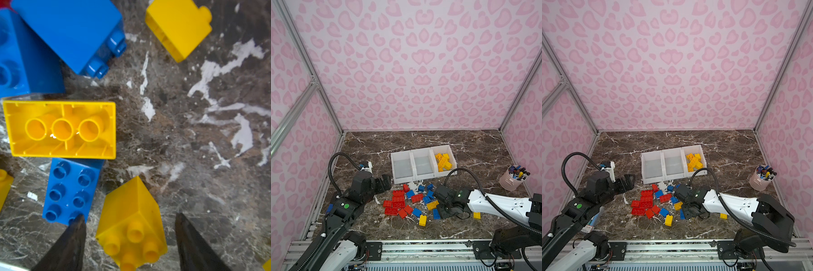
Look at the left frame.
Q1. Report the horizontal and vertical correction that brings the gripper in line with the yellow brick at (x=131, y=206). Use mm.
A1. right: 1, up: 12

